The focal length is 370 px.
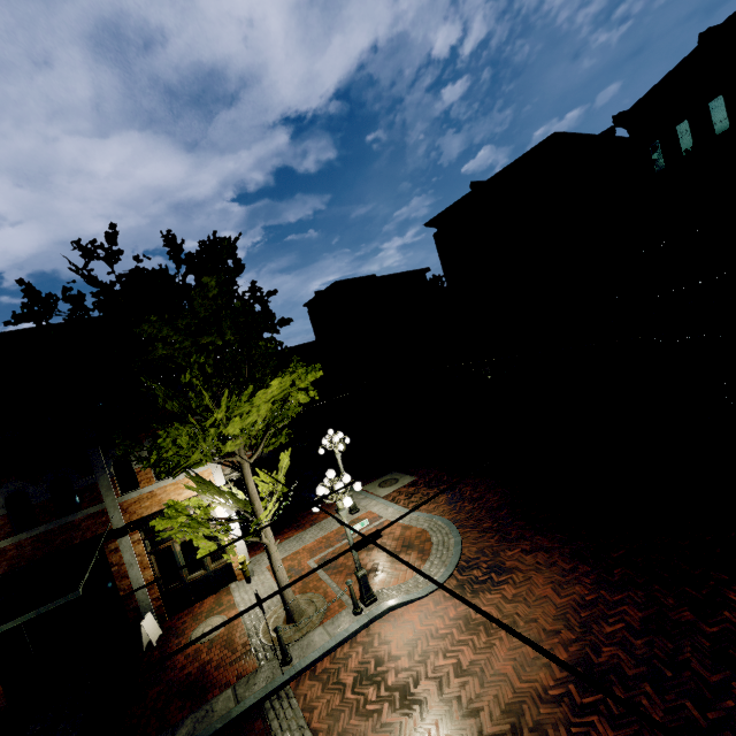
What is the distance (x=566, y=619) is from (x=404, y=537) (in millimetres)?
5718

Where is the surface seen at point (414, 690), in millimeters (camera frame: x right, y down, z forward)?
(900, 6235, 7113)

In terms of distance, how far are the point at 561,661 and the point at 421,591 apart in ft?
30.9

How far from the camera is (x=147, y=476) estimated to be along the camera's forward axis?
11.7 m

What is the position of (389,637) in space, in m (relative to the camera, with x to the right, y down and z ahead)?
(0.50, 6.29, 8.58)

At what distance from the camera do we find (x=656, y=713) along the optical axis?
5.64 meters

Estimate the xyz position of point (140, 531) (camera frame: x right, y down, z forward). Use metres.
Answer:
(-7.15, 5.16, 11.59)

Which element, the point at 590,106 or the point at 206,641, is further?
the point at 590,106

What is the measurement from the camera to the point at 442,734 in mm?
6211

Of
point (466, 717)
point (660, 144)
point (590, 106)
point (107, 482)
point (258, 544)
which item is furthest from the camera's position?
point (590, 106)

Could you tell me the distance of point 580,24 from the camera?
70.4m

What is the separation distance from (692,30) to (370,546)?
3746 inches

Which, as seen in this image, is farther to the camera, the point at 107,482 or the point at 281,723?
the point at 107,482

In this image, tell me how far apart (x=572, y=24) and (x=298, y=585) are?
103150 millimetres

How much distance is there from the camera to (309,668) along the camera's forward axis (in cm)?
833

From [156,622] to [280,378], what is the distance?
356 inches

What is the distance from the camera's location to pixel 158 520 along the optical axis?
9.46 meters

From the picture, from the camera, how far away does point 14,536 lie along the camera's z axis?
1010 centimetres

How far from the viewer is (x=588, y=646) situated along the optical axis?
7000 millimetres

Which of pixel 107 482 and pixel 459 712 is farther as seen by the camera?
pixel 107 482

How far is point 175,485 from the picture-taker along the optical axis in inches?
474

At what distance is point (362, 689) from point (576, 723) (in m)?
3.88

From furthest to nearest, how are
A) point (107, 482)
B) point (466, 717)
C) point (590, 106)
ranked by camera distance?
point (590, 106)
point (107, 482)
point (466, 717)
